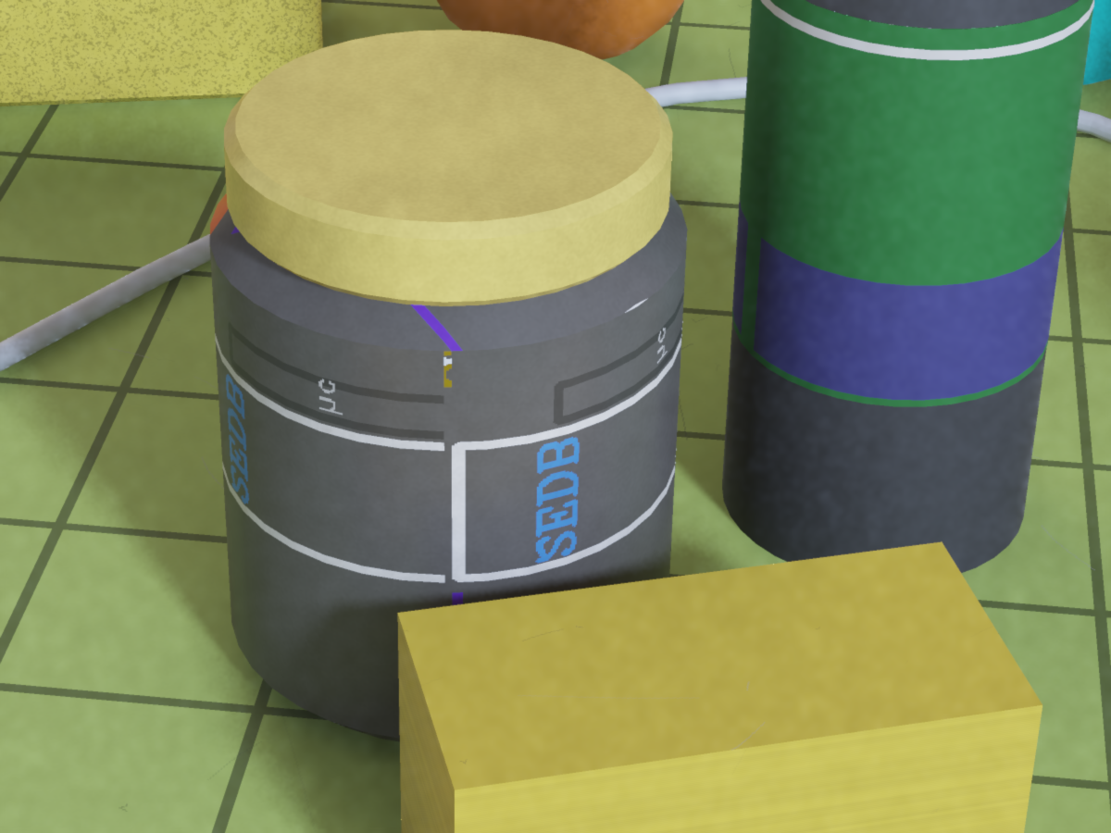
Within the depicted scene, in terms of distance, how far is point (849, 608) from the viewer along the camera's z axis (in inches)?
17.09

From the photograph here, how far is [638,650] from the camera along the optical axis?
42.4 cm

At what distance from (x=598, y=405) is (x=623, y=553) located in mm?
34

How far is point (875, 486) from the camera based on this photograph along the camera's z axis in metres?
0.506

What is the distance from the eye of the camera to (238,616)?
0.484m

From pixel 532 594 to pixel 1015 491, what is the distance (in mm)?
115

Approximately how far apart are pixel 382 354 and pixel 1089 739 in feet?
0.487

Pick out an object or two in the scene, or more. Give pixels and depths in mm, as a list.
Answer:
- jar (439, 346): 424 mm

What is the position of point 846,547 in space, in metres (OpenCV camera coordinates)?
(0.055, 0.025, 0.515)

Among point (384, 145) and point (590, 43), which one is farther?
point (590, 43)

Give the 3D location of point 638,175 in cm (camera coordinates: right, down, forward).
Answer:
(1.3, -3.8, 43.3)

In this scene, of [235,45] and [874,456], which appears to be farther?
[235,45]

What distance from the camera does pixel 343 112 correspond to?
1.472 ft

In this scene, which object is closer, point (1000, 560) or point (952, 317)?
point (952, 317)

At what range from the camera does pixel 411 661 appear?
0.422 meters

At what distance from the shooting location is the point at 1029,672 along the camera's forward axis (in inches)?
19.51

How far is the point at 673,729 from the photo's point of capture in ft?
1.338
